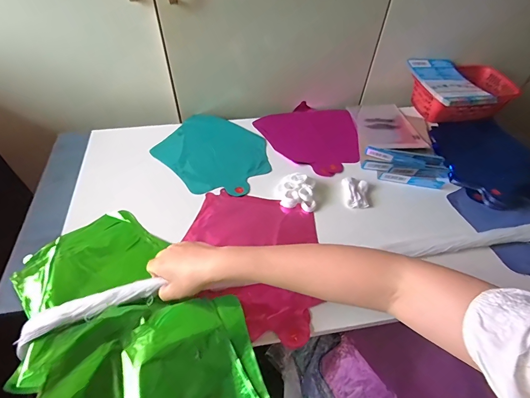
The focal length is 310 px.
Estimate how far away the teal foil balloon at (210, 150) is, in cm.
62.9
